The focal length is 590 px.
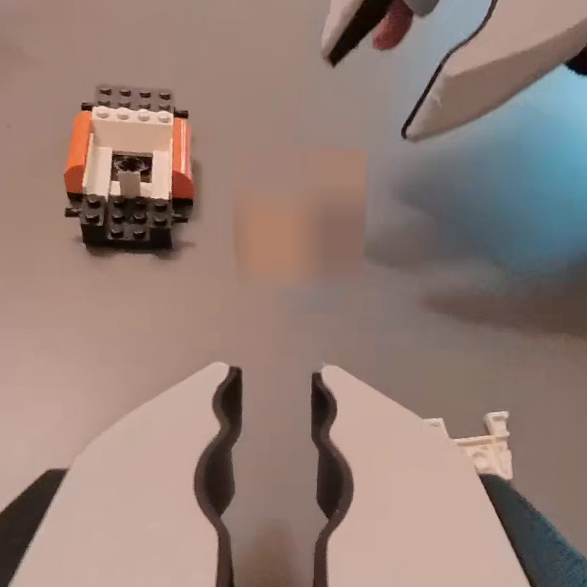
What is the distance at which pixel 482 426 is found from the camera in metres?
0.198

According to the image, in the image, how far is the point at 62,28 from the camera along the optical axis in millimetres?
320

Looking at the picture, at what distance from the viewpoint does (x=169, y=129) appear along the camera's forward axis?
258mm

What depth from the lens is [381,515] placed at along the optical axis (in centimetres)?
8.1

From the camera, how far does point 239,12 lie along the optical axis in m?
0.357

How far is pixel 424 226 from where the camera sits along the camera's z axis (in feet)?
0.863

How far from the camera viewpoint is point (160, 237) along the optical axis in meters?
0.226
